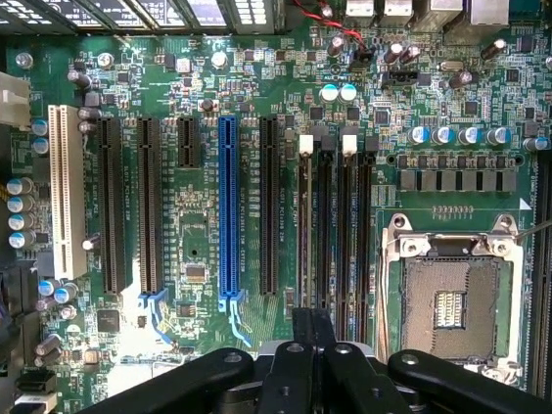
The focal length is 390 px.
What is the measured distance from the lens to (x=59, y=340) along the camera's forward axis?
0.210m

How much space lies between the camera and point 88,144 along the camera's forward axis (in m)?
0.199

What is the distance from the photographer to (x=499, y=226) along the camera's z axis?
19.9 centimetres

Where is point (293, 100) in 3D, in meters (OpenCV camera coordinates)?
(0.009, -0.055, 0.196)

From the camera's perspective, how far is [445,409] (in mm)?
92

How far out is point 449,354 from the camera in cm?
20.3

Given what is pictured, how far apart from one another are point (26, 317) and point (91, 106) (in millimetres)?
112

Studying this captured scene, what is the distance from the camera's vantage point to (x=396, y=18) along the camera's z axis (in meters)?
0.180

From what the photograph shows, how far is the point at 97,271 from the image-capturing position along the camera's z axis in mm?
206

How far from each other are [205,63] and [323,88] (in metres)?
0.062

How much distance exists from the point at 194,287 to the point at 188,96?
3.93 inches

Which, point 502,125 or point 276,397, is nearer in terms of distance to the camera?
point 276,397

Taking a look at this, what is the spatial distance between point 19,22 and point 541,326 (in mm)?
304

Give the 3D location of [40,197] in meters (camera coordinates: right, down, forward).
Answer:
(-0.123, -0.005, 0.201)

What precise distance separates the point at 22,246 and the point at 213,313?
10.4cm

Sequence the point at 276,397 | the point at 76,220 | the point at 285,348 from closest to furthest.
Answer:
the point at 276,397
the point at 285,348
the point at 76,220

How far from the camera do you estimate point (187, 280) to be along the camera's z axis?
0.675 ft

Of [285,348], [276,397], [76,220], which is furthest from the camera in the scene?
[76,220]

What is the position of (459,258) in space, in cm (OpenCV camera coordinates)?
(9.6, 2.7, 19.9)

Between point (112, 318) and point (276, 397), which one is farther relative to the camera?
point (112, 318)

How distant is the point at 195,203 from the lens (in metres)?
0.202

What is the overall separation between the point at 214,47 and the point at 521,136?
0.538 ft
